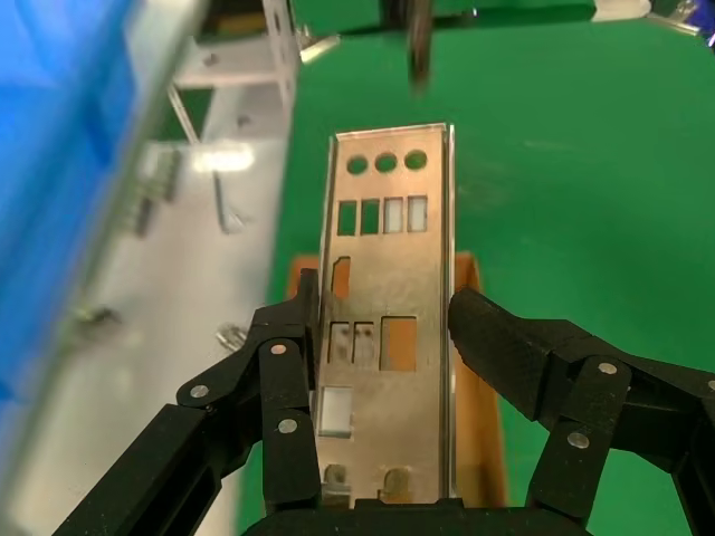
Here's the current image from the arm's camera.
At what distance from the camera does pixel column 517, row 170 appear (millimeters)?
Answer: 610
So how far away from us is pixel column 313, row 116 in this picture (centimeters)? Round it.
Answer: 70
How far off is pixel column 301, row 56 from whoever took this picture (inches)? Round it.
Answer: 31
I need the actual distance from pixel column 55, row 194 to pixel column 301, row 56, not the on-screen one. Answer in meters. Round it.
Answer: 0.66
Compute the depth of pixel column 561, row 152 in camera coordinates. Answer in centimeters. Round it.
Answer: 62
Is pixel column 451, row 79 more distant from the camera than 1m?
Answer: no
